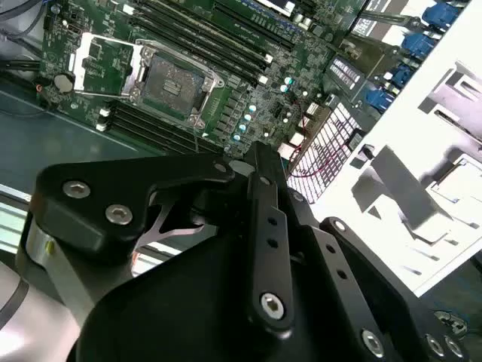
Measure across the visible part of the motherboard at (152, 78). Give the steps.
Actual size ≈ 31.7 cm
Opposite edges: (42, 78), (322, 78)
Apparent size = 322 - 42 = 280 px
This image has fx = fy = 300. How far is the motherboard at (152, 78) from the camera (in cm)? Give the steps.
Depth = focal length * actual size / apparent size = 300 * 31.7 / 280 = 34.0 cm
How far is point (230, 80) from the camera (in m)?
0.332
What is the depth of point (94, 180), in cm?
7.9
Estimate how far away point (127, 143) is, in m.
0.377
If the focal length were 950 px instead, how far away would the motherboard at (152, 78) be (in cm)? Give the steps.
Depth = focal length * actual size / apparent size = 950 * 31.7 / 280 = 107.6 cm
